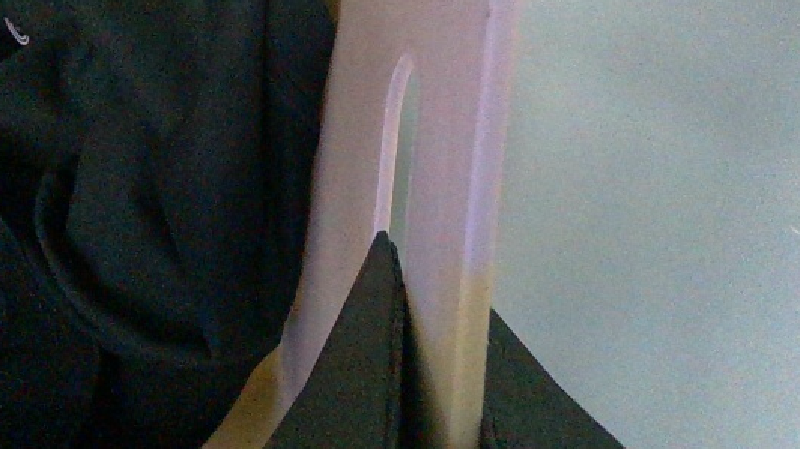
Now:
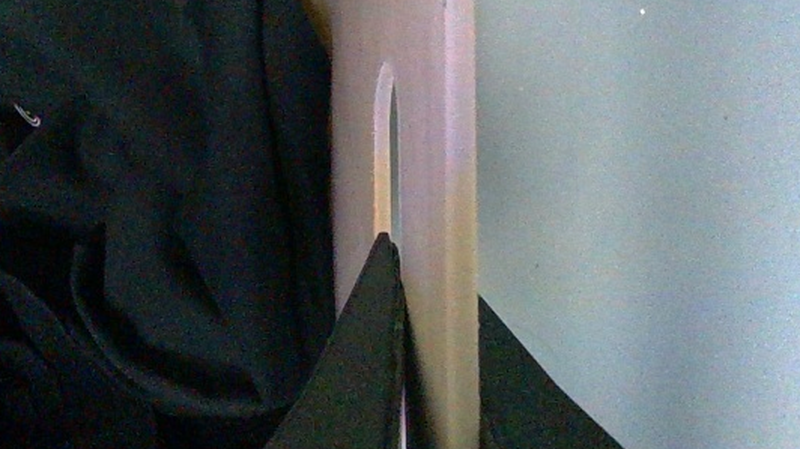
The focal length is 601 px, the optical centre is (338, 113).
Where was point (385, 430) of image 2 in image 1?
on the gripper
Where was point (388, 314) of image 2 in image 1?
on the gripper
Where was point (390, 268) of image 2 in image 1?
on the gripper
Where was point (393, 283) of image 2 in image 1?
on the gripper
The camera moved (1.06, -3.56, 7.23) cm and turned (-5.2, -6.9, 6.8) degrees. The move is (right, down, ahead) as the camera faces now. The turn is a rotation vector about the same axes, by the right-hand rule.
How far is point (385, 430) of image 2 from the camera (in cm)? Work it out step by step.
In image 1: it moves with the camera, so can't triangulate
Estimated depth ≈ 6.2 cm
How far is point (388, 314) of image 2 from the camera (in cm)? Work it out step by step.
In image 1: it moves with the camera, so can't triangulate
Estimated depth ≈ 7.6 cm
